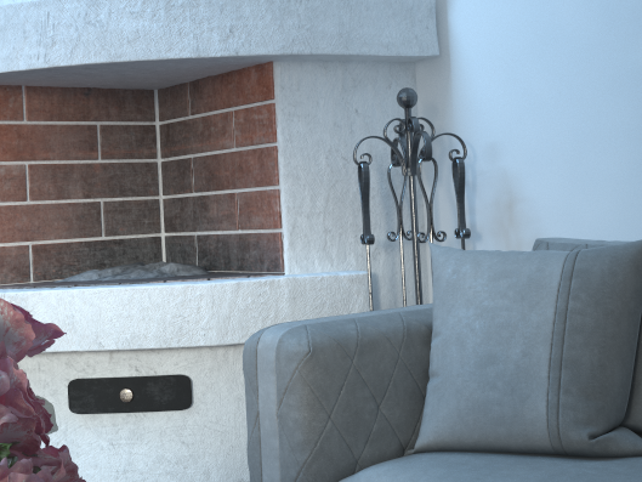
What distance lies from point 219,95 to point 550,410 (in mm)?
2027

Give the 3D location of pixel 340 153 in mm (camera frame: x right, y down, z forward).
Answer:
(66, -298, 3649)

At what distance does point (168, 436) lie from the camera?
3545 mm

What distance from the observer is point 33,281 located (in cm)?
385

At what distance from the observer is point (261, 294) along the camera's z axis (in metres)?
3.45

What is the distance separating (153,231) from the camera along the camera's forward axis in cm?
415

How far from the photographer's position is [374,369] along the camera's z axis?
7.88 feet

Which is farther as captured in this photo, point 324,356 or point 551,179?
point 551,179

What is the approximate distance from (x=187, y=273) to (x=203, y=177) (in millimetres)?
377

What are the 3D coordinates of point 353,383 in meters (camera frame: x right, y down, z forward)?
(0.07, 0.31, 2.37)

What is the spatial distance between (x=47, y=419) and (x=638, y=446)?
174 centimetres

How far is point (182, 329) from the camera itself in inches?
135

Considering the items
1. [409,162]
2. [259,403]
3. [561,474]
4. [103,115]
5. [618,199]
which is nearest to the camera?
[561,474]

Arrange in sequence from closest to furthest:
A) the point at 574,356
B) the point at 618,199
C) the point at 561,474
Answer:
the point at 561,474, the point at 574,356, the point at 618,199

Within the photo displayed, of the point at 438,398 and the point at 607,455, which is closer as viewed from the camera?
the point at 607,455

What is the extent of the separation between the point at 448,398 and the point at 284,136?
4.87 ft

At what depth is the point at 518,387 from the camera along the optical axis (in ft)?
7.30

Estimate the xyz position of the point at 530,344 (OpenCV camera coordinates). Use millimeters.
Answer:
(432, 211, 2246)

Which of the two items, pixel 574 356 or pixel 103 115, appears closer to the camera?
pixel 574 356

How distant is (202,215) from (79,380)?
0.77m

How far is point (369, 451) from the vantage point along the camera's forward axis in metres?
2.38

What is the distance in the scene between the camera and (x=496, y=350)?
228 cm

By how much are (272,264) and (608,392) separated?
5.31 ft
